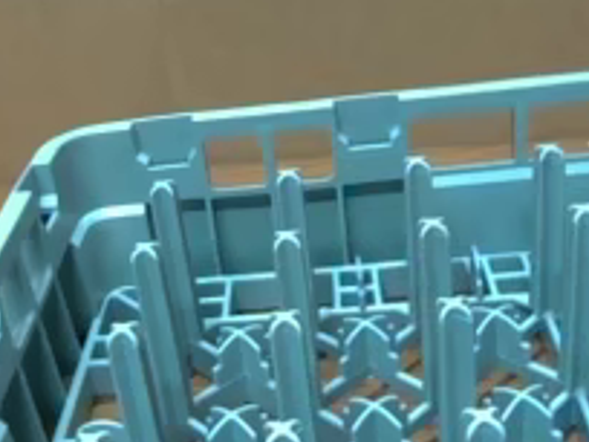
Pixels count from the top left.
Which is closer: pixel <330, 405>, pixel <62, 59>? pixel <330, 405>
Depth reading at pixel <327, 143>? about 45.7 cm
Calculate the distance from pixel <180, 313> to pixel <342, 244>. about 8.7 cm
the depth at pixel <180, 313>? about 41.4 cm
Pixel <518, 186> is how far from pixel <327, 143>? about 9.1 cm
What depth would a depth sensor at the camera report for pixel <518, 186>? about 43.3 cm
